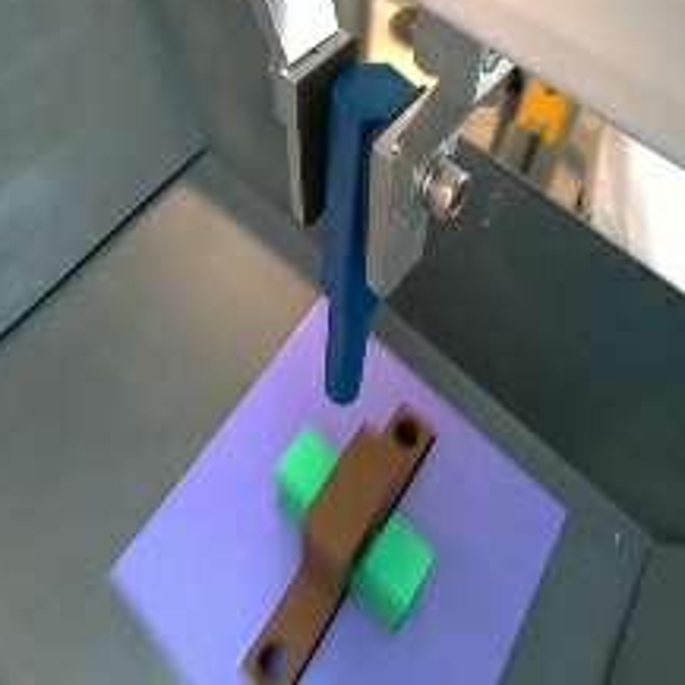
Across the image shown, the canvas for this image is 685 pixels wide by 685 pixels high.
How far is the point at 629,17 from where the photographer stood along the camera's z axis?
0.061 meters

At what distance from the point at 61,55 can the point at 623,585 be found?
0.628 m

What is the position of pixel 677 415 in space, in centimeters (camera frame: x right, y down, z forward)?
(24.4, 4.0, 36.4)

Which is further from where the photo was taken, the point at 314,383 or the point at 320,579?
the point at 314,383

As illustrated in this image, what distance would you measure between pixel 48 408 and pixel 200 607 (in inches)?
8.54

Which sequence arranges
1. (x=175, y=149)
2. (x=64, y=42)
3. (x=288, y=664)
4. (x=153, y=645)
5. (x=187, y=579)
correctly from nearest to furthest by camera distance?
(x=288, y=664), (x=187, y=579), (x=153, y=645), (x=64, y=42), (x=175, y=149)

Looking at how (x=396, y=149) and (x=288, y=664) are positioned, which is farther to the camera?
(x=288, y=664)

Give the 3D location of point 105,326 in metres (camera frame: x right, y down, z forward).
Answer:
(-0.228, -0.011, 0.466)

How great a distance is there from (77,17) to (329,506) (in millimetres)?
464

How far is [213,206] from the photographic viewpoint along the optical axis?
1.754ft

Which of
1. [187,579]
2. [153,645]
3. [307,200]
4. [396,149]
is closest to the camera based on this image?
[396,149]

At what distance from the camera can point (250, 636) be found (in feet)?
1.042

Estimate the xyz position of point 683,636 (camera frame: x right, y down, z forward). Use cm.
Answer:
(24.0, 15.5, 35.3)

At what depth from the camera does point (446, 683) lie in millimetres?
313

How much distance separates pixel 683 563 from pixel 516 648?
0.139 meters

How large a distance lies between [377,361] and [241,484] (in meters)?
0.131

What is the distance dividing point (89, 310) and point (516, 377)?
1.323 ft

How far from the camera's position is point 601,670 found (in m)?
0.372

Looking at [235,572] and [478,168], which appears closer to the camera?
[235,572]

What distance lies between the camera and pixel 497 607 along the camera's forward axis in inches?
13.13

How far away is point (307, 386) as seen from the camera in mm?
393

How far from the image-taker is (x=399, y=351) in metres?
0.475

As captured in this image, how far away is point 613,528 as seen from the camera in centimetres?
41.6
